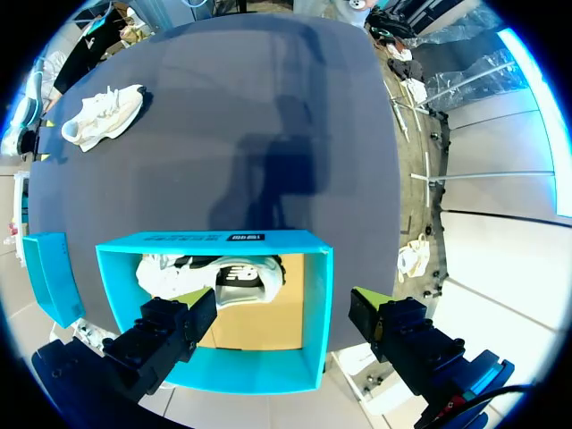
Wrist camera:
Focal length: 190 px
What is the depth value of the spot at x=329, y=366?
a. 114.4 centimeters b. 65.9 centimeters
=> a.
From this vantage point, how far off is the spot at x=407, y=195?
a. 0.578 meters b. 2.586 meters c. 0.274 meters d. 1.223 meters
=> d.
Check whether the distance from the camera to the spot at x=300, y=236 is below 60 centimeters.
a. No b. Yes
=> b.
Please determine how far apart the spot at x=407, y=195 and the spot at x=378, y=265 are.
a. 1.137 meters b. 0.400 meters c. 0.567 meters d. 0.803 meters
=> a.
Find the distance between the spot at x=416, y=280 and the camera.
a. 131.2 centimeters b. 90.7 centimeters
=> a.
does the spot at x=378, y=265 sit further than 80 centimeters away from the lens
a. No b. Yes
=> a.
